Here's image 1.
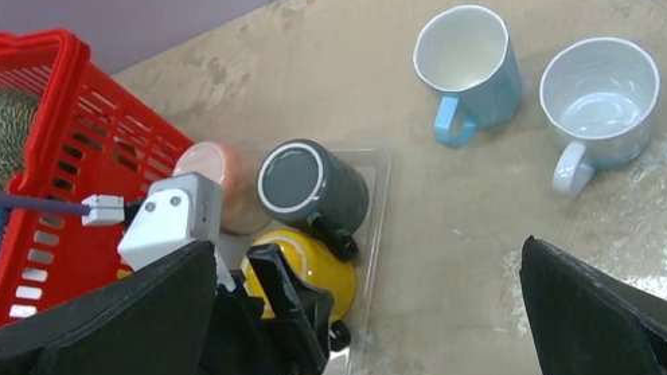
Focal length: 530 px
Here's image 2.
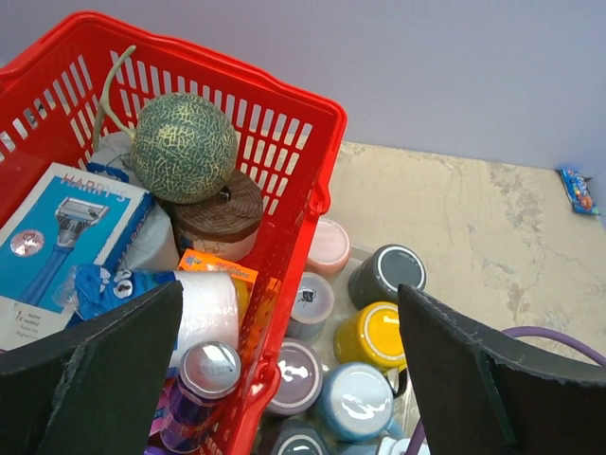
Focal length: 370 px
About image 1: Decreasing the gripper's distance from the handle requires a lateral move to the right.
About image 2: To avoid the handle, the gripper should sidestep right.
